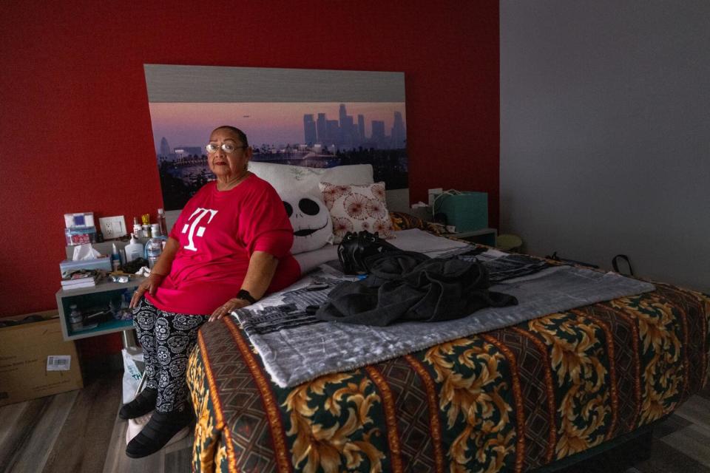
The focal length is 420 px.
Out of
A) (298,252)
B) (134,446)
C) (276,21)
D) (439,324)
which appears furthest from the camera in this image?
(276,21)

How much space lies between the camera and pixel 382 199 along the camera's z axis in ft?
9.14

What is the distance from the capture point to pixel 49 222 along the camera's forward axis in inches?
97.3

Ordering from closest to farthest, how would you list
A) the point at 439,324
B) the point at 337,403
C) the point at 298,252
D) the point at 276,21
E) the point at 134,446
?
1. the point at 337,403
2. the point at 439,324
3. the point at 134,446
4. the point at 298,252
5. the point at 276,21

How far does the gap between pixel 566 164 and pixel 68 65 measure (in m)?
3.45

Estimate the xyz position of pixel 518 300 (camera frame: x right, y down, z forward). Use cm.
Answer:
(57, 22, 147)

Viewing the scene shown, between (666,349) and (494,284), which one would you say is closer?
(666,349)

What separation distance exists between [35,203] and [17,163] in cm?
23

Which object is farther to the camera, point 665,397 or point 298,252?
point 298,252

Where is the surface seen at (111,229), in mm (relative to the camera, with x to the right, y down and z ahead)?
(-1496, -43, 2594)

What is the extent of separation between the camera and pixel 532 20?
11.3 ft

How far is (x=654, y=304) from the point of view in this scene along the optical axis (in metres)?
1.44

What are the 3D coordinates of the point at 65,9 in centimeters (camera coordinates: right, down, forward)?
(-163, -127, 237)

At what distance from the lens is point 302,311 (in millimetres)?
1494

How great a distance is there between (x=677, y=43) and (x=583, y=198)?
1.13m

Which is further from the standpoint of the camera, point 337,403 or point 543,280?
point 543,280

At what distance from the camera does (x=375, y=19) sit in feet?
10.4

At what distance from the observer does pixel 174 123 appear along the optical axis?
2.64 meters

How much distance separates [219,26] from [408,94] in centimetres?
148

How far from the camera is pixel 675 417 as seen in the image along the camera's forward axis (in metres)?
1.86

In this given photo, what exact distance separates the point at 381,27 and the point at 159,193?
79.2 inches

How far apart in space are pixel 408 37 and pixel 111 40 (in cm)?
207

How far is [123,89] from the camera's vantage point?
2.54m
